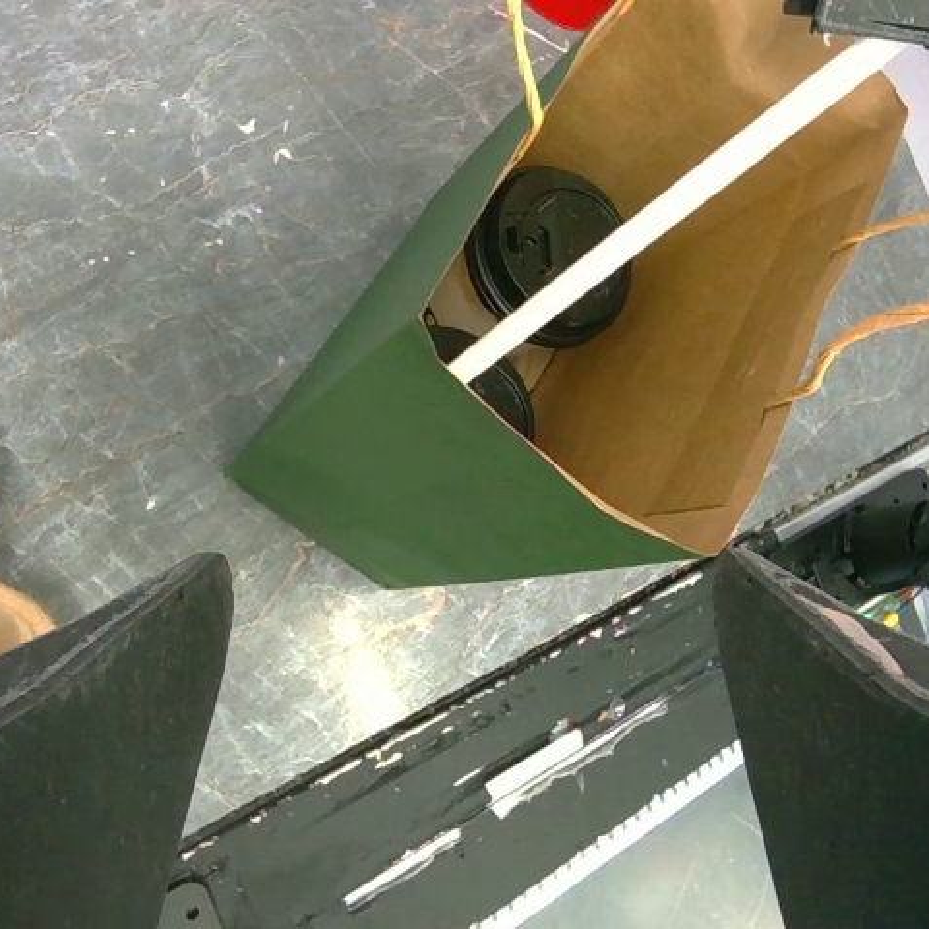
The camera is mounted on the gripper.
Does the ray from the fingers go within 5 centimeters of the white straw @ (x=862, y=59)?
no

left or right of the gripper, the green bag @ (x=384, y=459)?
left

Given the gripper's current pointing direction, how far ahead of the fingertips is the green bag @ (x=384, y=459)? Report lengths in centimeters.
11 centimeters

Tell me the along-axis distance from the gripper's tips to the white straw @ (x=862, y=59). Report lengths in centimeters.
15 centimeters

